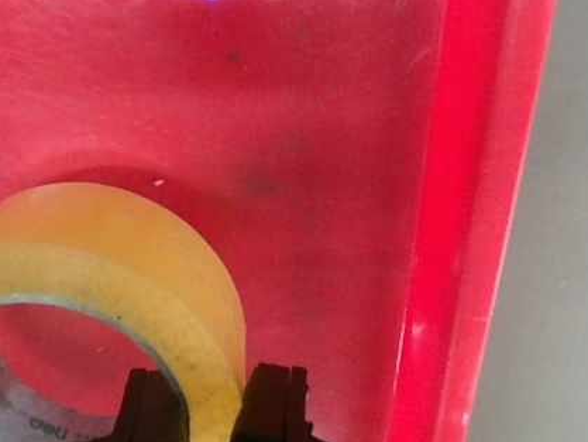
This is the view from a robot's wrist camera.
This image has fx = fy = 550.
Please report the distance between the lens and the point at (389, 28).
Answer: Roughly 194 mm.
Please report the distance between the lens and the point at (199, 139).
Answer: Roughly 202 mm.
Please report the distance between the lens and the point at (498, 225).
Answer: Roughly 201 mm.
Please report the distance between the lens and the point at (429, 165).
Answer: Roughly 215 mm.
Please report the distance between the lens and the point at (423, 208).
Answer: Roughly 223 mm.
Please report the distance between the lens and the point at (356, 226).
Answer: Roughly 225 mm.
